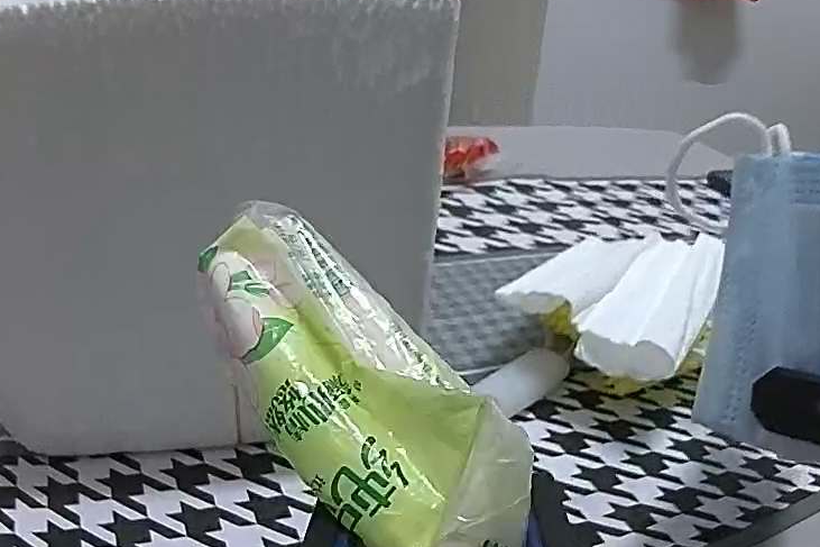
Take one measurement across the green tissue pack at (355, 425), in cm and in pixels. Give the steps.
Actual span: about 2.8 cm
Edge pixels: (303, 481), (431, 347)
Span in pixels = sqrt((431 - 303)^2 + (481 - 347)^2) = 185 px
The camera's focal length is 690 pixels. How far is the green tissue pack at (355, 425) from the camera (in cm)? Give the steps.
Depth = focal length * actual span / span in pixels = 690 * 2.8 / 185 = 10.4 cm
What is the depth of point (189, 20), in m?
0.16
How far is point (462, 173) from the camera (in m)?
0.50
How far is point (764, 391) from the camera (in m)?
0.17
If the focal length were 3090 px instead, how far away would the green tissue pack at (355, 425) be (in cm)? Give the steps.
Depth = focal length * actual span / span in pixels = 3090 * 2.8 / 185 = 46.8 cm
